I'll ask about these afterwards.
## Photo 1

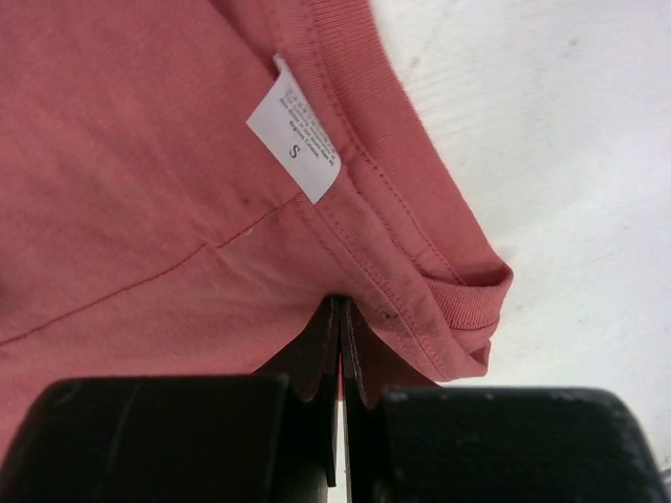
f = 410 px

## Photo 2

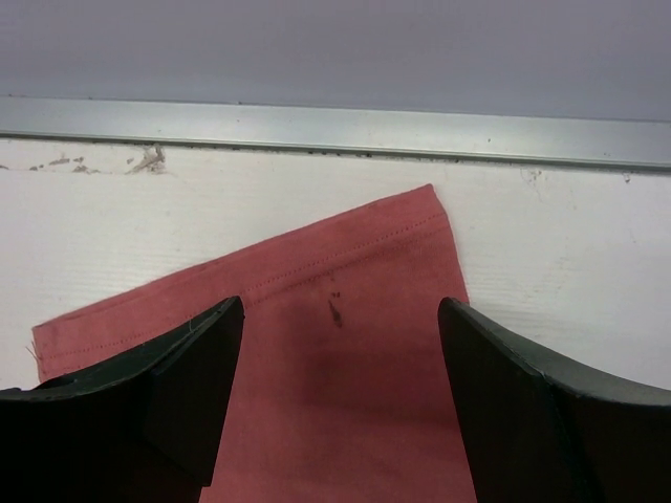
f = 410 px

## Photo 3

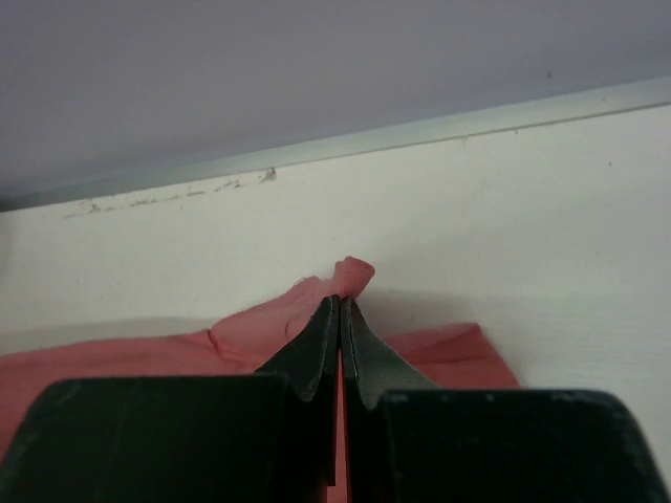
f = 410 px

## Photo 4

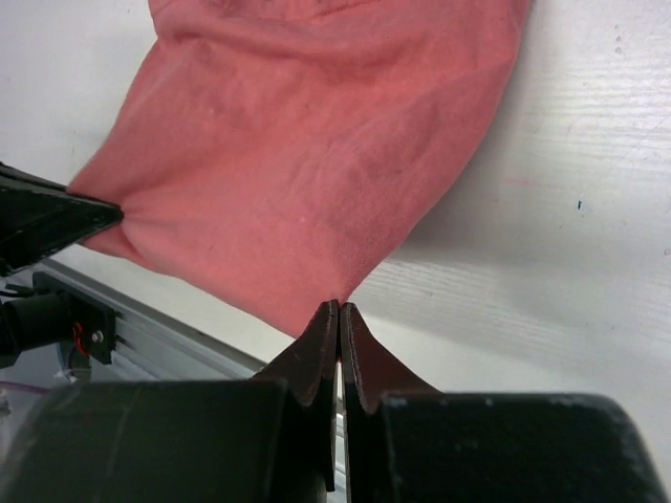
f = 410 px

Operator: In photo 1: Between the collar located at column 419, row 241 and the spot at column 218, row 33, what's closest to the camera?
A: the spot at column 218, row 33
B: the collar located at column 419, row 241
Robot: A
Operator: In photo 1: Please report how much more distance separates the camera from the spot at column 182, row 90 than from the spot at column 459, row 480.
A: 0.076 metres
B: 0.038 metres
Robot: A
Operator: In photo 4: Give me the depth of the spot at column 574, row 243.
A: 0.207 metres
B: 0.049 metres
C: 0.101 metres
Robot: A
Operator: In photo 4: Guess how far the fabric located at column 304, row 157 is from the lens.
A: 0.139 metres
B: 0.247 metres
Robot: B
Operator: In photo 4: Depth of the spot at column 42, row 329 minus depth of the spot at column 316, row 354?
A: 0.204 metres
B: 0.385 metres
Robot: B
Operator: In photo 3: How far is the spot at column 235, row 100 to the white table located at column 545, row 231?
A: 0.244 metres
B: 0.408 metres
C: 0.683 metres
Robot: A
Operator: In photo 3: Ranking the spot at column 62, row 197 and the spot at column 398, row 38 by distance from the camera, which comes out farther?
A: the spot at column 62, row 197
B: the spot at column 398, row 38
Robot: A
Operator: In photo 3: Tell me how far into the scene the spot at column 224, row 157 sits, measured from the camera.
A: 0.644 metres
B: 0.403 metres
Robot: B
